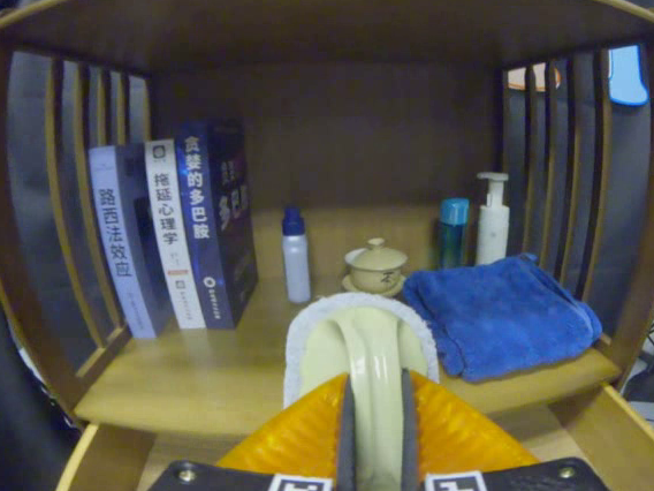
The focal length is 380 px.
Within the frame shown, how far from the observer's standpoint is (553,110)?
37.5 centimetres

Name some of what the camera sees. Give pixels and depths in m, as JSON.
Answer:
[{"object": "folded blue towel", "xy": [500, 316], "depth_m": 0.317}, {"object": "plain wood back panel", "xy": [362, 137], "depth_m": 0.516}, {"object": "lidded cup", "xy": [374, 266], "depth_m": 0.456}]

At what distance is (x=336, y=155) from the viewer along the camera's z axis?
522mm

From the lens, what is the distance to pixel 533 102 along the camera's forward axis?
0.416 metres

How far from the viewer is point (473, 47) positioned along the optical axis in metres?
0.382

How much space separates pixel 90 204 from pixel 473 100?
1.766 feet

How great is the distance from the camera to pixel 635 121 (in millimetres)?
564

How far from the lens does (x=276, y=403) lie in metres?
0.296

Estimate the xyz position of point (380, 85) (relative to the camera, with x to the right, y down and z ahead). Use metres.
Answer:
(0.071, -0.263, 0.493)

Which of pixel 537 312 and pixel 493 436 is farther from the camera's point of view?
pixel 537 312

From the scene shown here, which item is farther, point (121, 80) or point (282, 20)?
point (121, 80)

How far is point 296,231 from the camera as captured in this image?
0.453 m

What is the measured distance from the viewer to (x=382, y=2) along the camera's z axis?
0.256 metres

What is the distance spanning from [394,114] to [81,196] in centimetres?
42.6

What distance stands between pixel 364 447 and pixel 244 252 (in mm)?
412

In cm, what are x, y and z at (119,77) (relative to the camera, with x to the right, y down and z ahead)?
(-26.8, -23.0, 37.2)

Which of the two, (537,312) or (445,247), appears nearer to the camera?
(537,312)

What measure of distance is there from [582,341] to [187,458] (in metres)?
0.442
